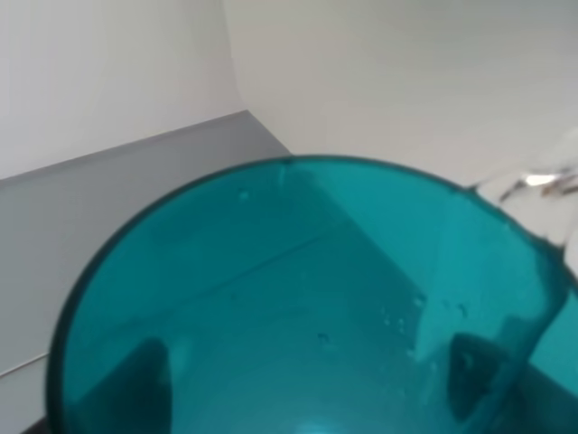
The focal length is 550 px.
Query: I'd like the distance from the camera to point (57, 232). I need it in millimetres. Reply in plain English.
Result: In this image, the depth of point (57, 232) is roughly 470 mm.
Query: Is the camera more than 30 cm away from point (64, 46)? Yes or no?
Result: yes
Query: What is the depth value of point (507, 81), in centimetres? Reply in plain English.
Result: Relative to the camera, point (507, 81) sits at a depth of 27 cm.
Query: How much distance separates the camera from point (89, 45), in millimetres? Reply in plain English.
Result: From the viewpoint of this photo, point (89, 45) is 458 mm away.
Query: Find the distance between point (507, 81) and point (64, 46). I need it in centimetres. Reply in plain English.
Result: A string stretched from point (507, 81) to point (64, 46) would measure 34 cm.
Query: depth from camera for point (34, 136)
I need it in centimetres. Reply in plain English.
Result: Point (34, 136) is at a depth of 49 cm.
